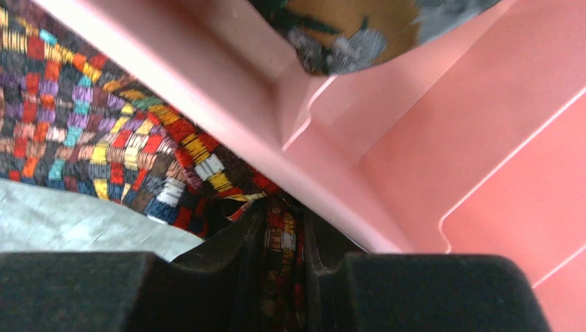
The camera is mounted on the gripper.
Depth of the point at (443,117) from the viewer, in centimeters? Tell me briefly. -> Depth: 13.1 cm.
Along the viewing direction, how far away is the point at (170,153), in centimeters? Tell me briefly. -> Looks like 12.9 cm.
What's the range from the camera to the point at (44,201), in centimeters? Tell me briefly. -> 14.4 cm, roughly.
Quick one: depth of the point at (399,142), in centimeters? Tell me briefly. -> Close to 14.3 cm.
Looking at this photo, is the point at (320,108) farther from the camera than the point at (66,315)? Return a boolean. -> True
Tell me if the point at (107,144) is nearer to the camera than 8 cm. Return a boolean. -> False
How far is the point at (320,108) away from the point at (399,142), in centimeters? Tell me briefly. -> Around 4.1 cm, point to point.
